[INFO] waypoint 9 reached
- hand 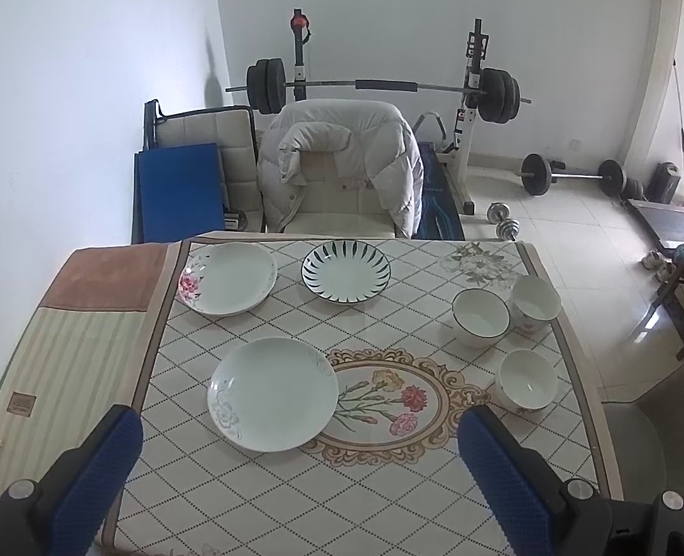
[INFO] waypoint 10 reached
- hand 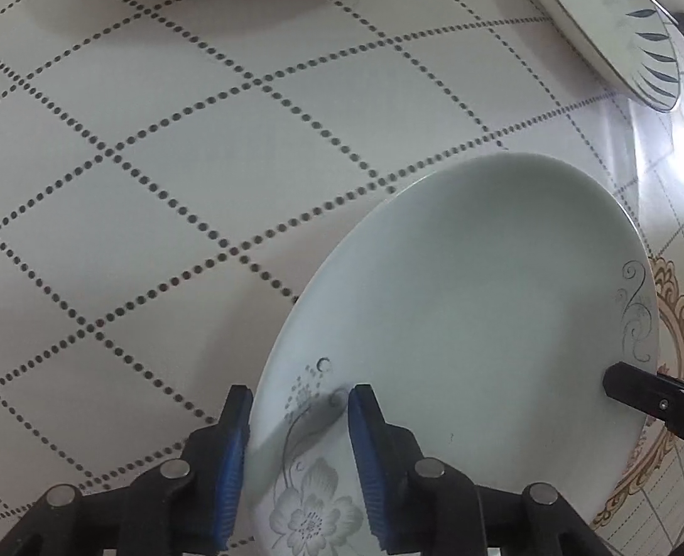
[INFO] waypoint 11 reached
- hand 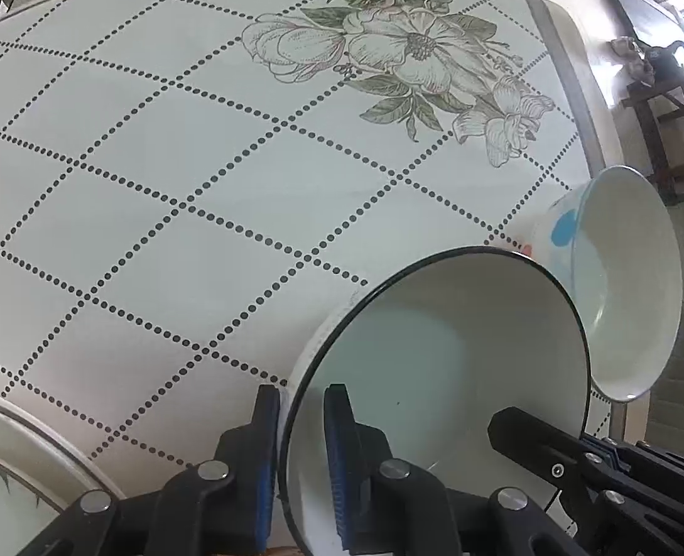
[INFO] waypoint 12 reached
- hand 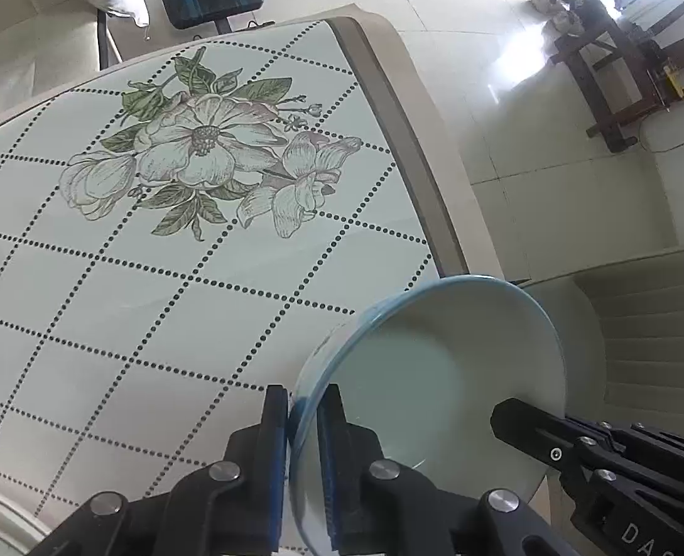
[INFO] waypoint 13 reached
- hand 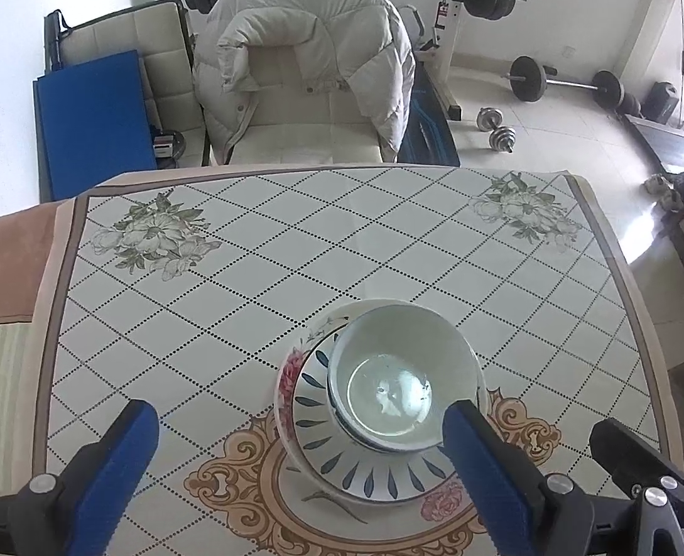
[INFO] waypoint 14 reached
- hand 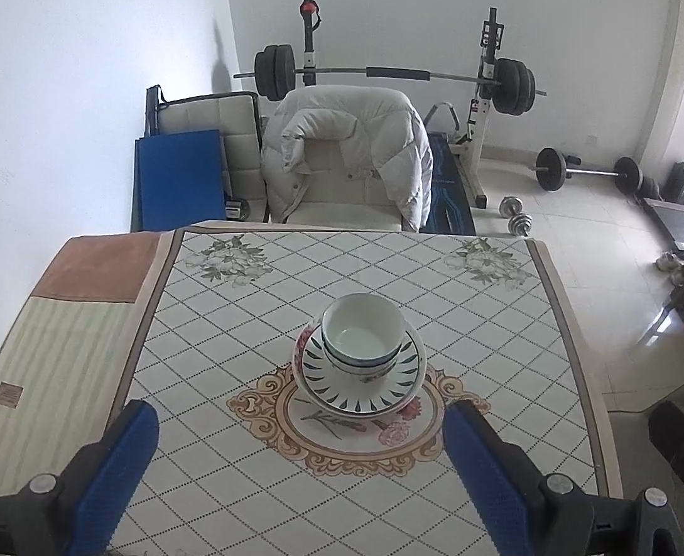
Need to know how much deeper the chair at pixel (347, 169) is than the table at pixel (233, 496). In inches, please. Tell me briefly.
The chair at pixel (347, 169) is 33.2 in farther back.
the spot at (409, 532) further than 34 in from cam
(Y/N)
N.
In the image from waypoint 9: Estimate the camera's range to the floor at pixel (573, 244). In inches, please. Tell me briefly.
The depth is 79.7 in.
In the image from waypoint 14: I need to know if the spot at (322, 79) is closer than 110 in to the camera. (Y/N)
Y.
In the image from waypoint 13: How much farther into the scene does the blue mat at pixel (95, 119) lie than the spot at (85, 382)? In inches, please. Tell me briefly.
I'd say 16.1 in.
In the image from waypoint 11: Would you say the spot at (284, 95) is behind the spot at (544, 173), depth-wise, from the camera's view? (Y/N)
N.
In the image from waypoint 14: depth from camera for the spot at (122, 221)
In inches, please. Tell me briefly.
Maybe 43.0 in.
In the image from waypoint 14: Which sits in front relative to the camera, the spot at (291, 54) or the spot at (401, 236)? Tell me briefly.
It looks like the spot at (401, 236) is nearer.
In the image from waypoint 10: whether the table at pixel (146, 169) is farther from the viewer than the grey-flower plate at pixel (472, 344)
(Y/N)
N.
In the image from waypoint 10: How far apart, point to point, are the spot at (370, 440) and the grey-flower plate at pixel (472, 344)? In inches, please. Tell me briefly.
approx 3.0 in
